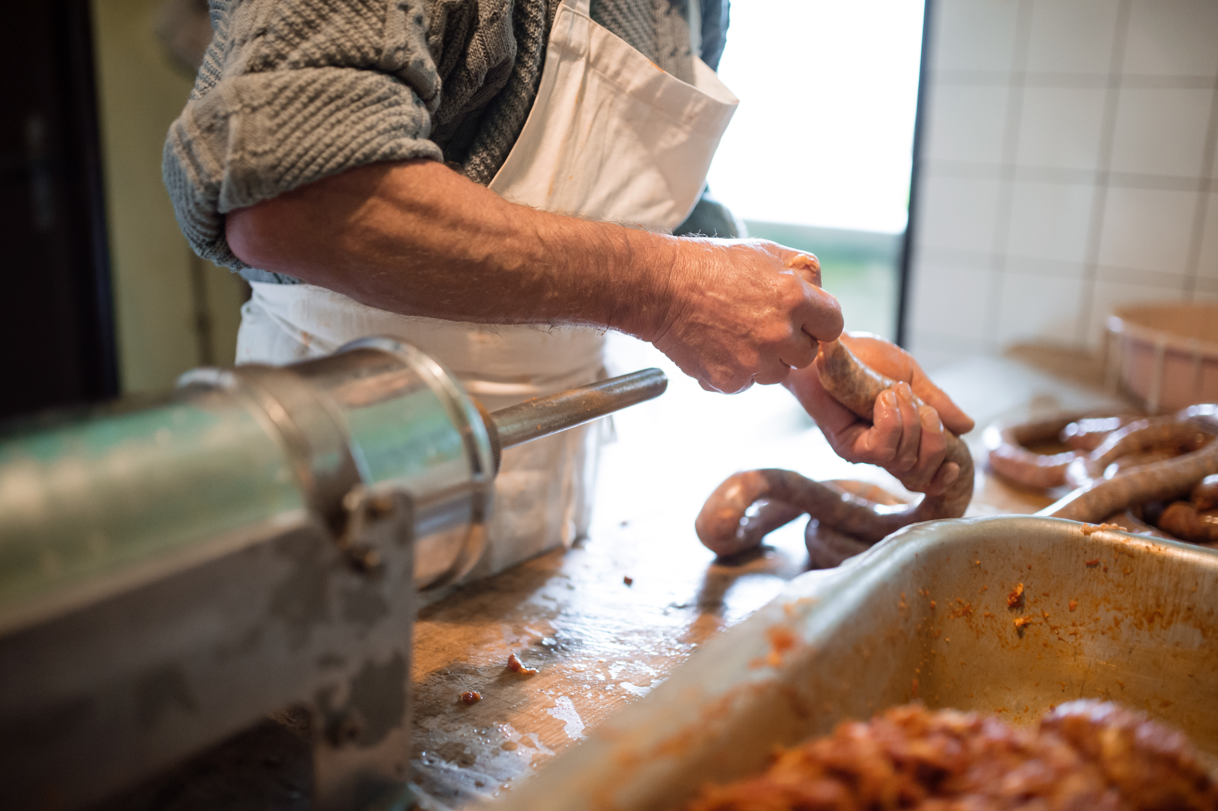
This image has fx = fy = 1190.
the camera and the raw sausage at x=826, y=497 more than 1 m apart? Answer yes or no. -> No.
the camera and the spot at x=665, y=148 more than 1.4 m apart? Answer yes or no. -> No.
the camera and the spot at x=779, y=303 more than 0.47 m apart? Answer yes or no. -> Yes.
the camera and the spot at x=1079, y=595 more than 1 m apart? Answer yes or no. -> No.
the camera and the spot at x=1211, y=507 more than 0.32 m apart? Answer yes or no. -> Yes.
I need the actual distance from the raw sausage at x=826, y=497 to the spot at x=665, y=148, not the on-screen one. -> I get 245 mm.
